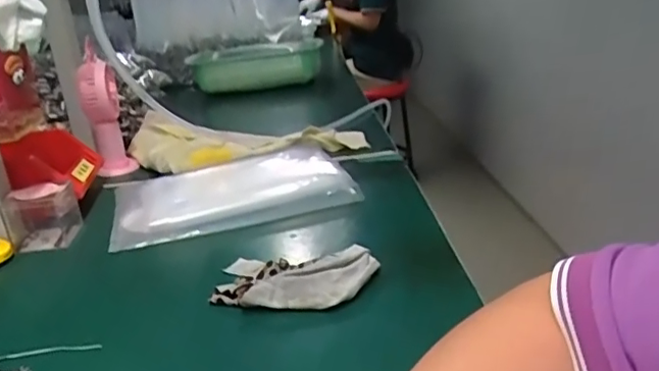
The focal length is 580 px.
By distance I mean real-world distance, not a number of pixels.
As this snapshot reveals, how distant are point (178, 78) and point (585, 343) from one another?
4.595 feet

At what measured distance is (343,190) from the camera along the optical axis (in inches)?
25.25

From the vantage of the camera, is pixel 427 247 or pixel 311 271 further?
pixel 427 247

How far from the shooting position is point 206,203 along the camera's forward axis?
627mm

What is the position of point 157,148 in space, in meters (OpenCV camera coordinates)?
(-0.231, -0.050, 0.780)

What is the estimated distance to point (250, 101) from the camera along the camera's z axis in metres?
1.346

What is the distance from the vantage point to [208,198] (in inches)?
24.94

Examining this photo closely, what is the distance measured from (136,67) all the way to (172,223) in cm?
45.1

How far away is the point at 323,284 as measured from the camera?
1.495ft

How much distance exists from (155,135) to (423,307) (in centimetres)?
52.8

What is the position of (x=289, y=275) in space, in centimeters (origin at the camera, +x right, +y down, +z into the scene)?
(-3.2, 7.2, 46.1)

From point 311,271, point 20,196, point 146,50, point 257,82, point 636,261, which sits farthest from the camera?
point 146,50

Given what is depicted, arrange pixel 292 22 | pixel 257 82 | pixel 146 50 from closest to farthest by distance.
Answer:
pixel 257 82
pixel 146 50
pixel 292 22

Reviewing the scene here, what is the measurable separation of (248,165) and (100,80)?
0.240 meters

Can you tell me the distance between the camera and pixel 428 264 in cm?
50.0

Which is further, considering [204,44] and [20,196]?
[204,44]

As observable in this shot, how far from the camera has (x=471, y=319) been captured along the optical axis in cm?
33.5

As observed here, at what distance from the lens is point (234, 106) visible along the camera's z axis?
137.6 centimetres

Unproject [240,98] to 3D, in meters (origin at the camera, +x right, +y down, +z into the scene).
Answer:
(-0.208, -0.203, 1.353)

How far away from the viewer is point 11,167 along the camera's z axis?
62.4 centimetres

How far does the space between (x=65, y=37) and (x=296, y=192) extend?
44.2 centimetres

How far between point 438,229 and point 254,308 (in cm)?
19.3

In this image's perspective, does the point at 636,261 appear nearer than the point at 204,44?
Yes
